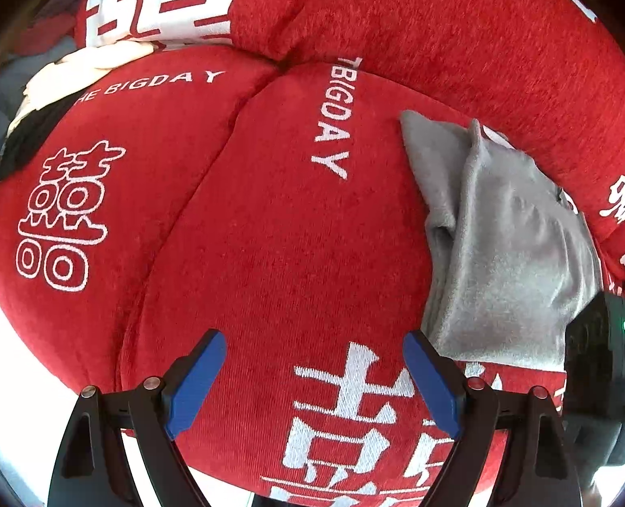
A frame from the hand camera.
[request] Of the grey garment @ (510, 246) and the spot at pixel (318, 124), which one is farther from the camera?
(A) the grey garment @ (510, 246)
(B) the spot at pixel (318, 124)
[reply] (B) the spot at pixel (318, 124)
